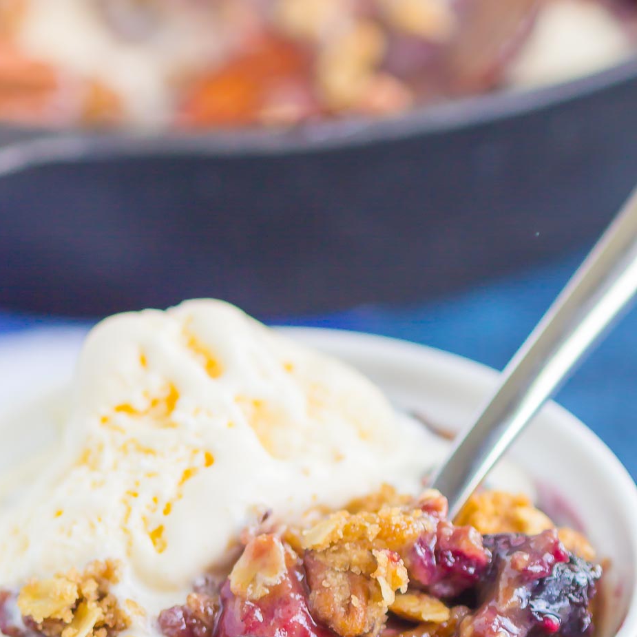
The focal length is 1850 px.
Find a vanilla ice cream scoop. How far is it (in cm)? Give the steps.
Pixel: (196, 450)
Opposite edges: (0, 519), (377, 390)
Apparent size = √((377 - 0)² + (519 - 390)²) = 398 px
Physical size ≈ 6.4 cm
Distance = focal length × physical size / apparent size = 1850 × 6.4 / 398 = 29.7 cm
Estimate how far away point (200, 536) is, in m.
0.283
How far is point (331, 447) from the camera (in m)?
0.298
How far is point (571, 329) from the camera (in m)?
0.298
